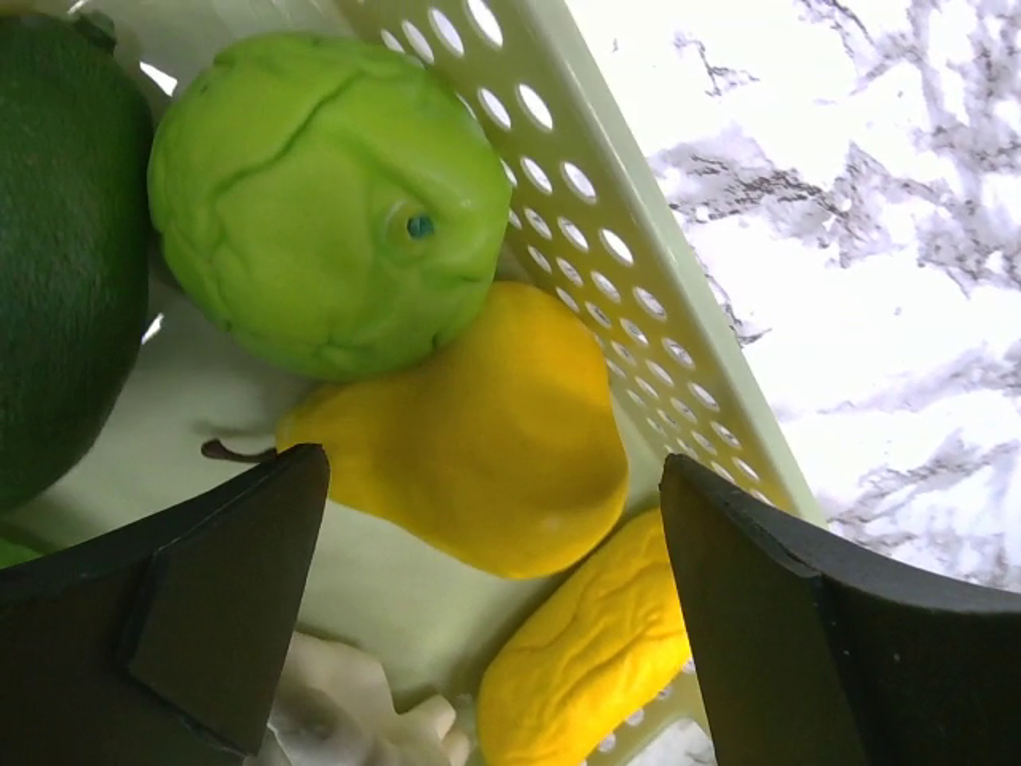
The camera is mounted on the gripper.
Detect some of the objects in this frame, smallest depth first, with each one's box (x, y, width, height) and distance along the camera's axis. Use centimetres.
1. dark green avocado: [0, 13, 153, 499], 10.3 cm
2. light green plastic basket: [14, 0, 808, 766], 11.9 cm
3. yellow pear: [278, 282, 351, 297], 13.7 cm
4. yellow potato: [477, 511, 214, 255], 21.5 cm

